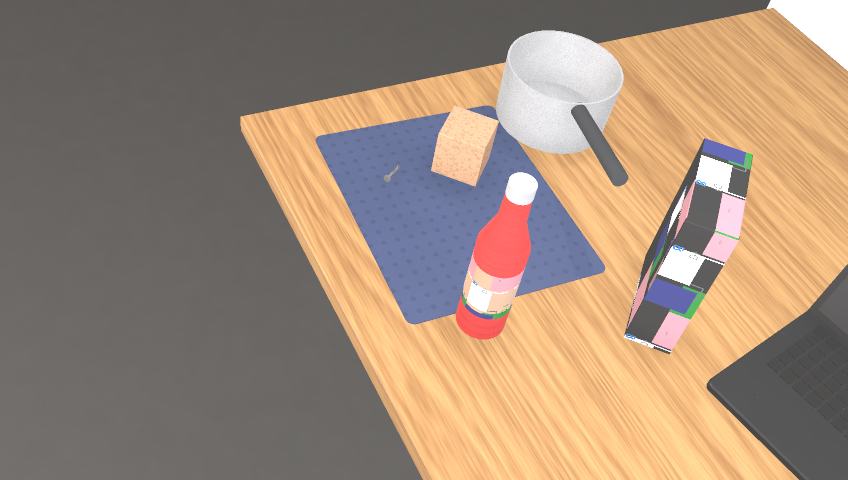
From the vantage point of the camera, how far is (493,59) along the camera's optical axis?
290.9 centimetres

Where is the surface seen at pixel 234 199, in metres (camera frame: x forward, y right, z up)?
(2.334, -0.501, 0.107)

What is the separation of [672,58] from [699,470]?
2.535ft

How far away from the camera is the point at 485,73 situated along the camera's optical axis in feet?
4.55

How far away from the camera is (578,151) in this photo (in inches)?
50.79

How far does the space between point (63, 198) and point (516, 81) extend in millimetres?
1466

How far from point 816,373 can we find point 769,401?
0.276 ft

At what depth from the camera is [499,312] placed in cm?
100.5

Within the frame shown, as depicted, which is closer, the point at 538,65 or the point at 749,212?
the point at 749,212

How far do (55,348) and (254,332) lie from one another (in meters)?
0.43

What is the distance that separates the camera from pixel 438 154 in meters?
1.19

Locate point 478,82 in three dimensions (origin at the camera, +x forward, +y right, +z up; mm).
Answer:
(1369, 84, 244)

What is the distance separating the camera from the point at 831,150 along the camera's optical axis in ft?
4.53

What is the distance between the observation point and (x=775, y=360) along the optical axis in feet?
3.50

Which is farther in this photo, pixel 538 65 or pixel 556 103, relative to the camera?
pixel 538 65

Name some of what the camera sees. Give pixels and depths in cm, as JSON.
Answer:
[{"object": "pot", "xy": [561, 79], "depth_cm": 137.9}]

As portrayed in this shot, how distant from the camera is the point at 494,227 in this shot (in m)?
0.93

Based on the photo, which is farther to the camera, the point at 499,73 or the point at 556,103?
the point at 499,73
